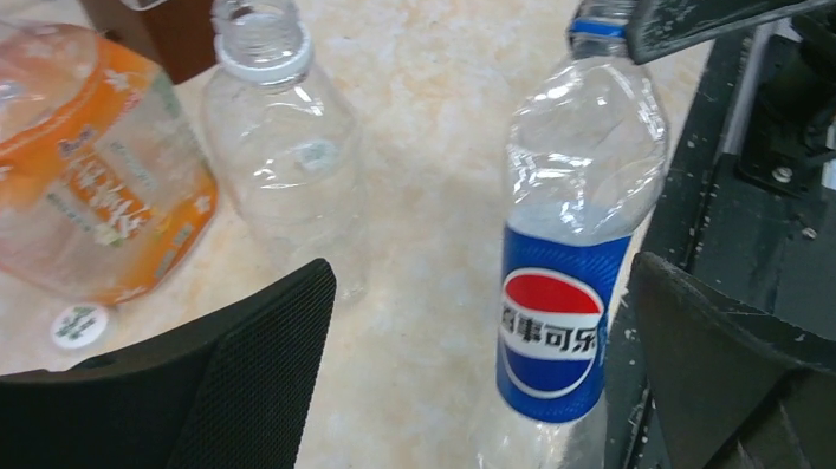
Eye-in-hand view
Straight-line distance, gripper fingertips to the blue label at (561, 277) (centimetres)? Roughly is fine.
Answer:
Around 5 centimetres, I'd say.
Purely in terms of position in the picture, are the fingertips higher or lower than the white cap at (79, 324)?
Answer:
The fingertips are higher in the picture.
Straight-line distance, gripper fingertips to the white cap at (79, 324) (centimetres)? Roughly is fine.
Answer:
Around 29 centimetres, I'd say.
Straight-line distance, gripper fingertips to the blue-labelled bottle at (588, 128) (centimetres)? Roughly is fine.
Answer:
Around 7 centimetres, I'd say.
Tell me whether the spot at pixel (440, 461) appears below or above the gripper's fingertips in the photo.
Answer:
In the photo, the spot at pixel (440, 461) is below the gripper's fingertips.
